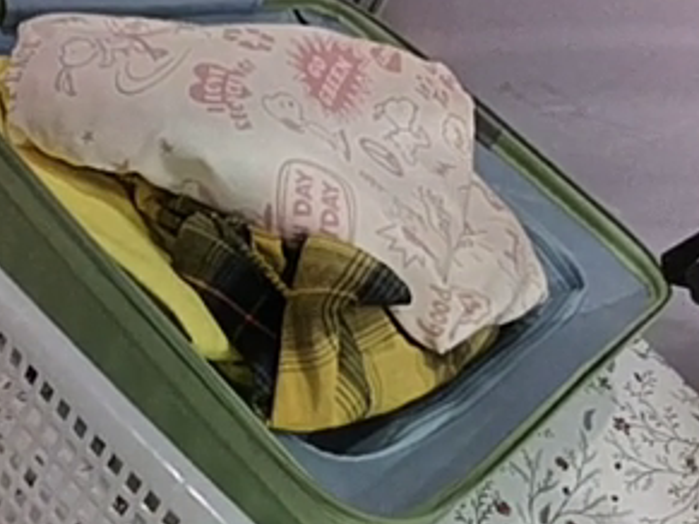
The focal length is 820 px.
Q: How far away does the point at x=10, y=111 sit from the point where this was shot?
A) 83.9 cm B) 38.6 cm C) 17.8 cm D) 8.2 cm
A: B
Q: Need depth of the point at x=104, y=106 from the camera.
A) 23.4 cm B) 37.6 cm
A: B
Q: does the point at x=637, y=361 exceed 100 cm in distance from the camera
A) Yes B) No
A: B
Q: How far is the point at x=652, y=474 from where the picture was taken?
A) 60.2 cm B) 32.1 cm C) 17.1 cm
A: A
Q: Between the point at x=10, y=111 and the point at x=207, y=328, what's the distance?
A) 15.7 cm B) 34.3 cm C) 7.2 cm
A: A
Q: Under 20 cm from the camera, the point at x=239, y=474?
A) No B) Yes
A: A
